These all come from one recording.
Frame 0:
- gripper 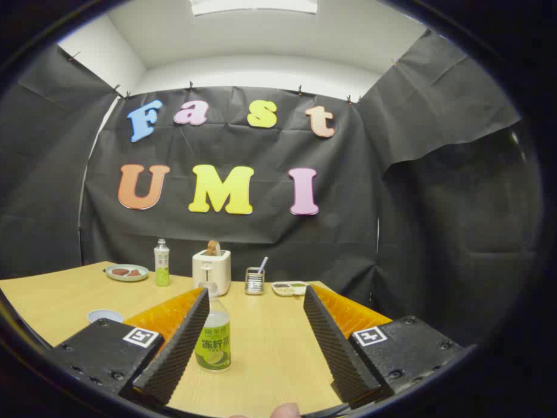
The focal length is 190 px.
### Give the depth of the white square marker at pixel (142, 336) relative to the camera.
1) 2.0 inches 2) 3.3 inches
1

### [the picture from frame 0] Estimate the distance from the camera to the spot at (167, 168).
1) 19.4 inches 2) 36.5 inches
2

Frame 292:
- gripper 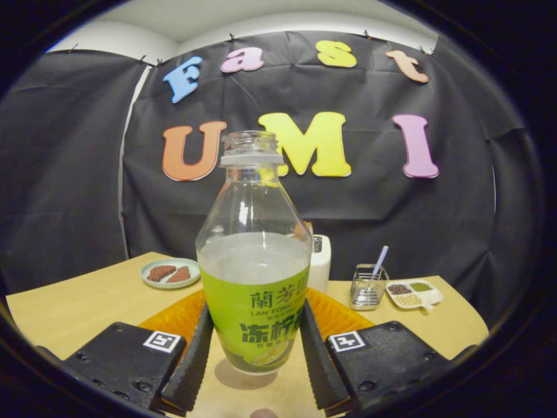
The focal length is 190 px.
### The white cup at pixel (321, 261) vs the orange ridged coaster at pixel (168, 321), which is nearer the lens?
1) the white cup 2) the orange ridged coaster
2

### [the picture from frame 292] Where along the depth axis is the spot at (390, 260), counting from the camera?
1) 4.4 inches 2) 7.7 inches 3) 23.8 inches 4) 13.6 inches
3

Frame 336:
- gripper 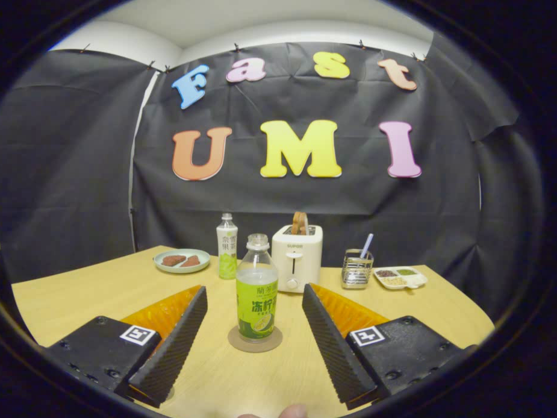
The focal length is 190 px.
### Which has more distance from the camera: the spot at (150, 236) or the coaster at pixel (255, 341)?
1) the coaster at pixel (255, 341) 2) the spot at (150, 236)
2

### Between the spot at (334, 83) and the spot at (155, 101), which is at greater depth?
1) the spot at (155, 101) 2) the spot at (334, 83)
1

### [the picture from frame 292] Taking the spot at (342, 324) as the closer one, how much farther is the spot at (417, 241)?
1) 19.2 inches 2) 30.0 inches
1

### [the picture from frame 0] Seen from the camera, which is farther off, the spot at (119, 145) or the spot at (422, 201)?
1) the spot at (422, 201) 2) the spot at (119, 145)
2

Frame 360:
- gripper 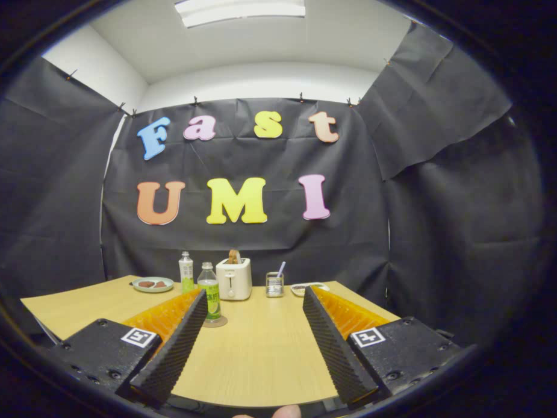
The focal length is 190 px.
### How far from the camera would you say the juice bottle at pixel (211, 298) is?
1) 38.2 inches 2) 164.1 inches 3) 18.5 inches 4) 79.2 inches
3

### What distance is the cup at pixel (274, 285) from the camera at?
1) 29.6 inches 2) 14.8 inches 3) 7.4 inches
1

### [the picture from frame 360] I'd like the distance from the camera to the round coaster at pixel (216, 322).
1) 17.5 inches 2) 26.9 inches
1

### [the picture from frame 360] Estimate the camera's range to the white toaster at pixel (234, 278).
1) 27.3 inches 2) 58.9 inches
1

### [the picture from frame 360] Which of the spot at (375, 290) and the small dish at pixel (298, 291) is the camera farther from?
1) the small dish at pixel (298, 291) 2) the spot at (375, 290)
2

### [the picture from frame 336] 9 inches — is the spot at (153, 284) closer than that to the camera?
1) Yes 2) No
2

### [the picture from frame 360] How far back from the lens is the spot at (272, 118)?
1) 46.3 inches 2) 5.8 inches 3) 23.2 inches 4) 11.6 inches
1

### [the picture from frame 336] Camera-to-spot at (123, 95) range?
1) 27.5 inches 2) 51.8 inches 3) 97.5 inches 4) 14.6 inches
1

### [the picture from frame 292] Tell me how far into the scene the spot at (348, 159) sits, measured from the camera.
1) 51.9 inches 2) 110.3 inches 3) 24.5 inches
3

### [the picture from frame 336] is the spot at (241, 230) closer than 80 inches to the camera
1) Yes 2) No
1

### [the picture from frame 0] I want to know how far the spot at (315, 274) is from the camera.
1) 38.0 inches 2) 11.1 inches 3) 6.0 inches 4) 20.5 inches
1

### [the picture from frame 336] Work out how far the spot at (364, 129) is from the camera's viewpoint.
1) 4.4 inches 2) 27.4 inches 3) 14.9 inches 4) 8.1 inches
2

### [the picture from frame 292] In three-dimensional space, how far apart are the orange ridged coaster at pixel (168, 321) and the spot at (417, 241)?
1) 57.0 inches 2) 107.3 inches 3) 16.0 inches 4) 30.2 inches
4

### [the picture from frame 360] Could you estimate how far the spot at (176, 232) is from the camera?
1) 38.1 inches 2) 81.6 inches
1

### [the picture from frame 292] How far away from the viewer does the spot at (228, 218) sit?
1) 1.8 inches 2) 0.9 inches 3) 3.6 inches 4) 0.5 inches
3

